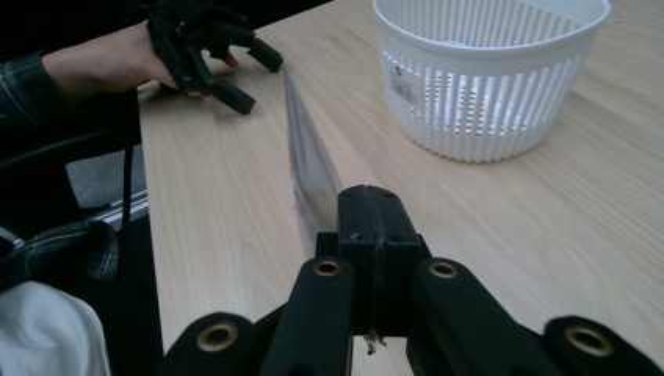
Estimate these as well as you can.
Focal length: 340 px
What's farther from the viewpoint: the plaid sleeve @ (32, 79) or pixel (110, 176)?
Pixel (110, 176)
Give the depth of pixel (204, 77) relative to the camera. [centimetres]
33 cm
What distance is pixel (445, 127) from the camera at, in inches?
10 in
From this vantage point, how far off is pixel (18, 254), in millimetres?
312 mm
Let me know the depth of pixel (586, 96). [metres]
0.30 m
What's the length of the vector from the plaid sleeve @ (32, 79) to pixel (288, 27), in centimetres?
31 cm
